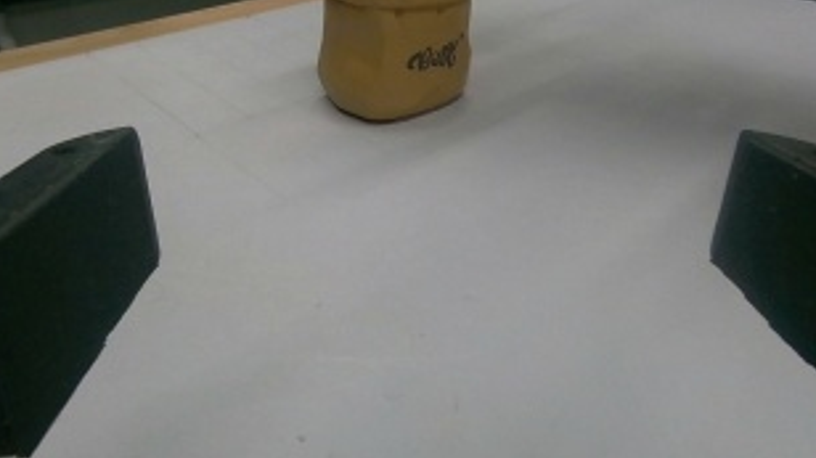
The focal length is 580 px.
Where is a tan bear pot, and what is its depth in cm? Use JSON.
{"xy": [396, 46], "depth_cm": 28.0}
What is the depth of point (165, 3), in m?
1.662
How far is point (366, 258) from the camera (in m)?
0.214
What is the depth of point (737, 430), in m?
0.158
